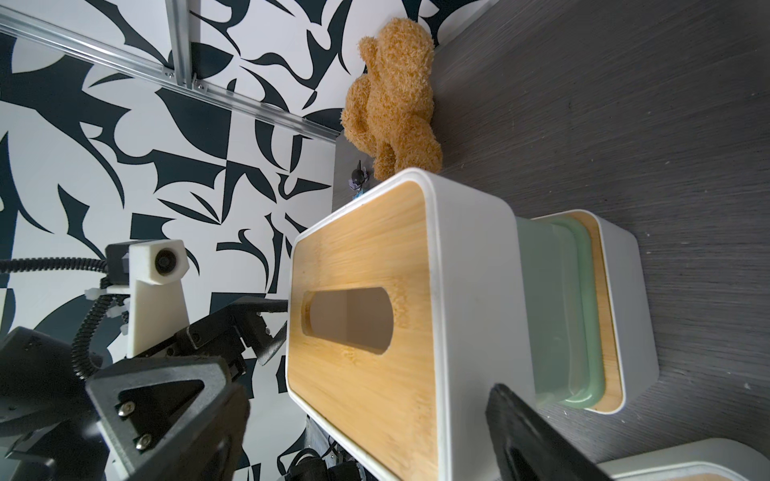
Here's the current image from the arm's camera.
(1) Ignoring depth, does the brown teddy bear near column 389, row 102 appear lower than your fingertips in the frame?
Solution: No.
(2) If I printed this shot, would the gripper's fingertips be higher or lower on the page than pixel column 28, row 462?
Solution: The gripper's fingertips are higher in the shot.
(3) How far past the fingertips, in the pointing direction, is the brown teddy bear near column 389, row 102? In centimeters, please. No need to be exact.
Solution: 43 cm or so.
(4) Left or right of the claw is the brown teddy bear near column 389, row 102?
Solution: right
